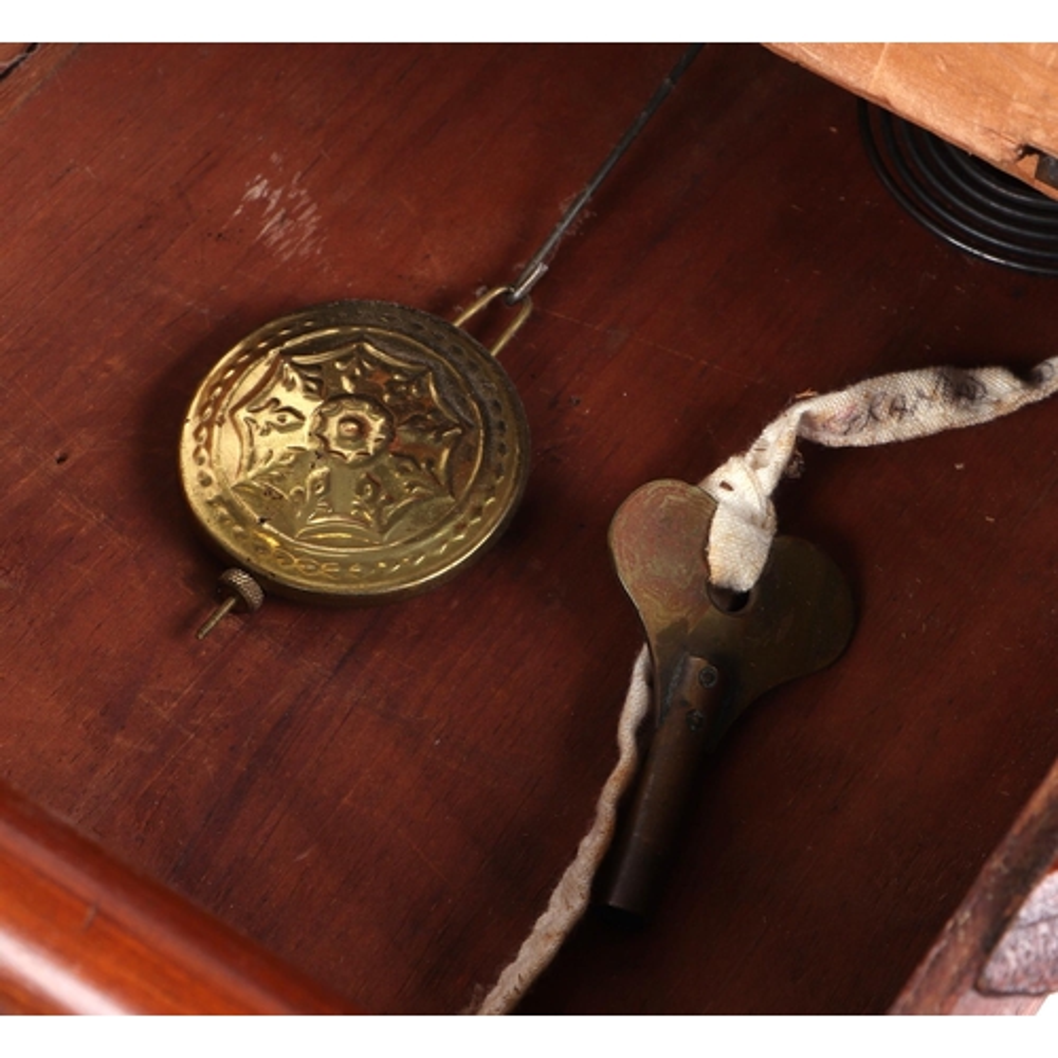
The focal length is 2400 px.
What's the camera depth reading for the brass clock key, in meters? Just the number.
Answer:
0.353
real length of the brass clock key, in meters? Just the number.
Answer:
0.062
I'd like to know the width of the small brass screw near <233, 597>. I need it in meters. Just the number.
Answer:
0.007
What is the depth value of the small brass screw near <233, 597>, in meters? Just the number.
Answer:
0.355
